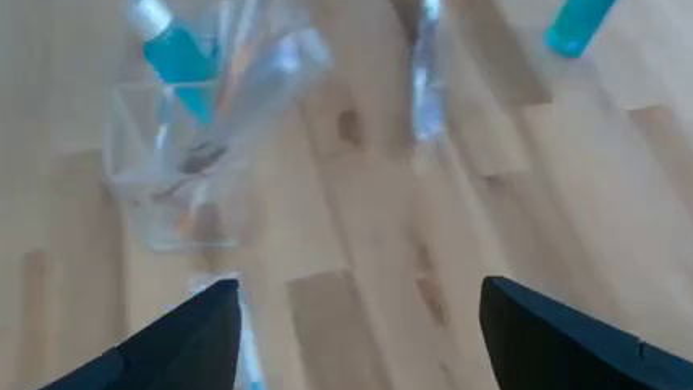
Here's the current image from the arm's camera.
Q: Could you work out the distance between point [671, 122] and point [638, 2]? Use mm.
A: roughly 127 mm
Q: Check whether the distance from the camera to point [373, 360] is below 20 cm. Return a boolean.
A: false
